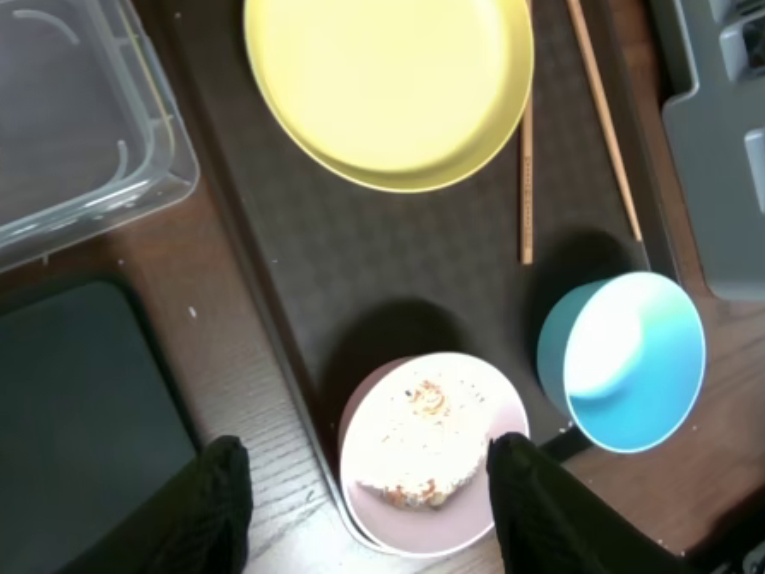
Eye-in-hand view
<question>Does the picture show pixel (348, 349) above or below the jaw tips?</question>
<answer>Pixel (348, 349) appears above the jaw tips in the picture.</answer>
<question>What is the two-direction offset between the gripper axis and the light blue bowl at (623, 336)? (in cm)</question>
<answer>In the gripper's own frame, pointing the fingers straight at the light blue bowl at (623, 336) calls for a shift of 19.1 cm to the right and 15.3 cm down.</answer>
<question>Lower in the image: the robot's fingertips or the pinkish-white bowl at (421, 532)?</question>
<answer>The pinkish-white bowl at (421, 532) is lower in the image.</answer>
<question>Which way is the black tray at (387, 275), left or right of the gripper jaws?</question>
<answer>In the photo, the black tray at (387, 275) is found to the right of the gripper.</answer>
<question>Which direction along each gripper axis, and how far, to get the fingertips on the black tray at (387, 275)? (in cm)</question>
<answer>In gripper coordinates, the offset from the fingertips to the black tray at (387, 275) is 1.6 cm to the right, 9.0 cm down and 24.7 cm forward.</answer>
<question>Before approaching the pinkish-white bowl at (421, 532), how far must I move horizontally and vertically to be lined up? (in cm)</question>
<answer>The alignment correction needed for the pinkish-white bowl at (421, 532) in the gripper's own frame is 3.6 cm to the right and 22.2 cm down.</answer>
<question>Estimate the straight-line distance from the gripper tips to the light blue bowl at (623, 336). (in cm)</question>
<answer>Right now, the light blue bowl at (623, 336) is 36.7 cm from the gripper tips.</answer>
